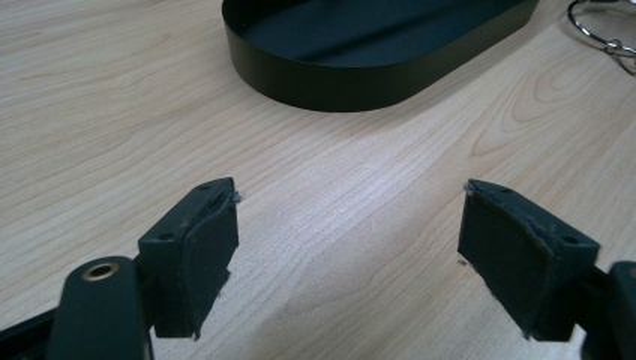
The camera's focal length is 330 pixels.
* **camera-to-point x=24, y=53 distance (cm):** 22.5
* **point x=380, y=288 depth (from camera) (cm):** 13.1
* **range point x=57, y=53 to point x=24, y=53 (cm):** 2.2
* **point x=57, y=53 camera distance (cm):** 22.7
